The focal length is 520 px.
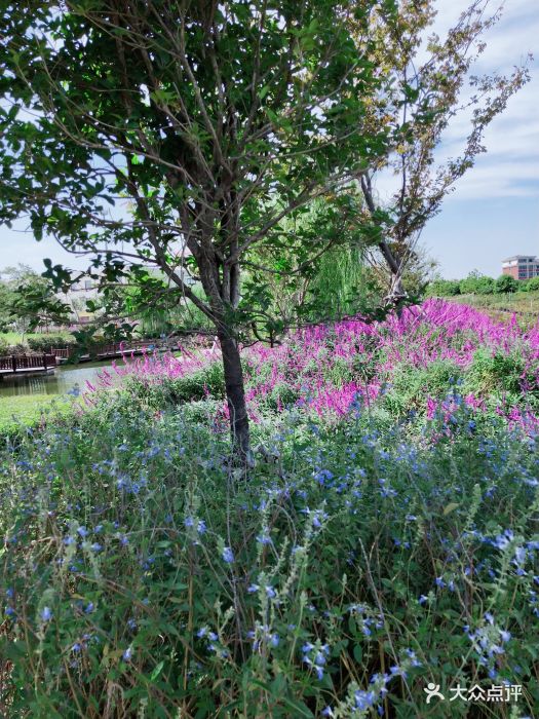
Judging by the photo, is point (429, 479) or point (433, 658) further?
point (429, 479)

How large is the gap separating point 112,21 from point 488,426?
338 centimetres

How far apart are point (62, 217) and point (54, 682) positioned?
6.45 feet

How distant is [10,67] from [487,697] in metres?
3.17

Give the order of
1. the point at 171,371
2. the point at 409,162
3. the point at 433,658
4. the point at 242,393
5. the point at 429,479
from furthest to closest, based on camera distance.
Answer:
the point at 409,162 > the point at 171,371 > the point at 242,393 > the point at 429,479 > the point at 433,658

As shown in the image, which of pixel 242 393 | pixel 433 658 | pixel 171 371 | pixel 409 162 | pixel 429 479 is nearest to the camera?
pixel 433 658

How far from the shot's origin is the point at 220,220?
3258 millimetres

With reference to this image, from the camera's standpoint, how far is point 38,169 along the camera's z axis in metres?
2.43

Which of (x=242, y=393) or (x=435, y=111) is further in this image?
(x=242, y=393)

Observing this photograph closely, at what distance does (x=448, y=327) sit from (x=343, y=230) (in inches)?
172

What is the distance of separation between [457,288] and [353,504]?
150 feet

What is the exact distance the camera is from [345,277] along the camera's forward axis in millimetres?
11234

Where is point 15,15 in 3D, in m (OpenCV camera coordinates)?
(-1.24, -1.68, 2.55)

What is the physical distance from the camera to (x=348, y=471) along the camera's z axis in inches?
98.7

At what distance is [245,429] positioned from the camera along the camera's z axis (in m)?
3.32

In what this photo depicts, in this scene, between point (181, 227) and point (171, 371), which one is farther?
point (171, 371)

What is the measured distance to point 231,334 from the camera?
3.03 m

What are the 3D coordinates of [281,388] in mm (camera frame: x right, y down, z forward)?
(131, 311, 5551)

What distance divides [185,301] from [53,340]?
42.8m

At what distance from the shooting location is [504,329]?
287 inches

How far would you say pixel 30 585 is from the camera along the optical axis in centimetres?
161

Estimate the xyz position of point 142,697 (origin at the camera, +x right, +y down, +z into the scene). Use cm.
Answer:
(-32, 85, 132)

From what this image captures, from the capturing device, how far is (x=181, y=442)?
9.39ft
